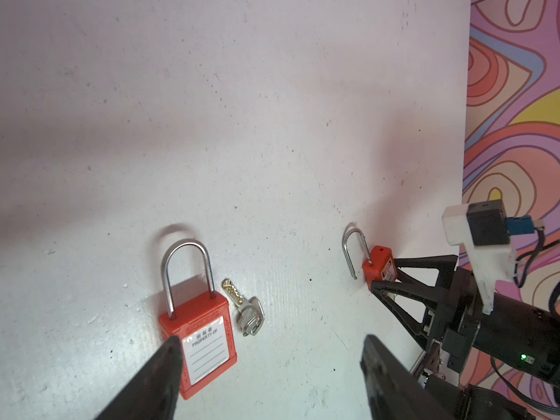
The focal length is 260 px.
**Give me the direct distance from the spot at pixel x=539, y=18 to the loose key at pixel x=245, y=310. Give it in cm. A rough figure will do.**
73 centimeters

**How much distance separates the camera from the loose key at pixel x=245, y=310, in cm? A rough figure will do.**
20 centimeters

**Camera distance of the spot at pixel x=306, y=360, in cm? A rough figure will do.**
26 centimeters

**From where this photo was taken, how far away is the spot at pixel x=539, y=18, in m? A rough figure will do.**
0.50 meters

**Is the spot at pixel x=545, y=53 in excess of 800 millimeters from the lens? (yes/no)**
no

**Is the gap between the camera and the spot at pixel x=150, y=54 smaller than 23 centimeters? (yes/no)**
yes

